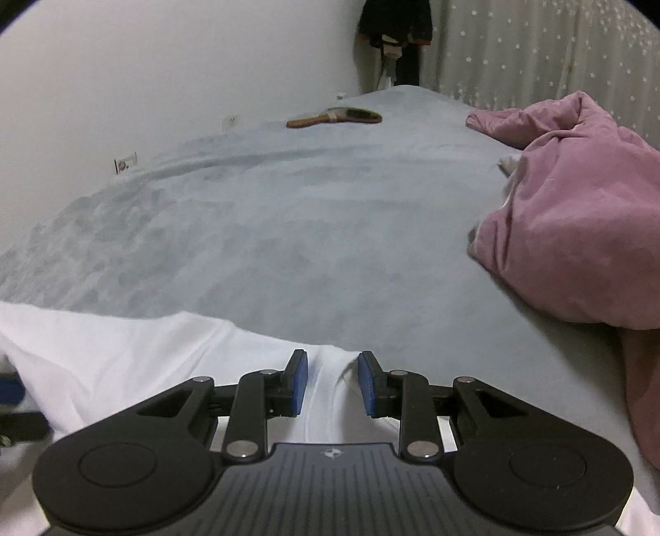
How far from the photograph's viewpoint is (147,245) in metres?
0.24

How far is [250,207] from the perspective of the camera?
294 mm

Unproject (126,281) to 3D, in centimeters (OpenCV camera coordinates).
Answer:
(-16.7, -0.3, 20.9)

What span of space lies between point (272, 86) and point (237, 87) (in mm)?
226

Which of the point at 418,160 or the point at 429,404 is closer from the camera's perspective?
the point at 429,404

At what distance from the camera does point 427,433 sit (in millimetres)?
62

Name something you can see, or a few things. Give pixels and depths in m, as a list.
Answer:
- pink garment (578, 231): 0.163 m

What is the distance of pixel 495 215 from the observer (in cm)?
25.8

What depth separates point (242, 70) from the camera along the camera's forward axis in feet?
3.54

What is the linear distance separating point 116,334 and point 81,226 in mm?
193

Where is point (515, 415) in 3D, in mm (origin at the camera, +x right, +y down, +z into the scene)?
(49, 35, 66)

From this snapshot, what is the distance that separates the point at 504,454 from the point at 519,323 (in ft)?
0.61

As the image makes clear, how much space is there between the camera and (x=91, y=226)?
0.26 metres

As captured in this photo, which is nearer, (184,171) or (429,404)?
(429,404)

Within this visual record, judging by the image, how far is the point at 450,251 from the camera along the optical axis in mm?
261

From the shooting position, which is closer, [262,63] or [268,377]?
[268,377]

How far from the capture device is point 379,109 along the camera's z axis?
73.1 centimetres

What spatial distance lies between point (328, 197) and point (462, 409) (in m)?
0.28
